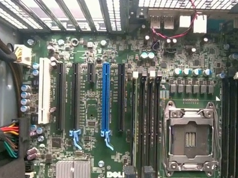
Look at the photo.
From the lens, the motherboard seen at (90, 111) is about 27 centimeters away.
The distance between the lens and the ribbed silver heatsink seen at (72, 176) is 26 centimeters.
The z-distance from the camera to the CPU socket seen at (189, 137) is 26 centimeters.
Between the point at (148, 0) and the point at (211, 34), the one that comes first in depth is the point at (148, 0).
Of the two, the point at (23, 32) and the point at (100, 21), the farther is the point at (23, 32).
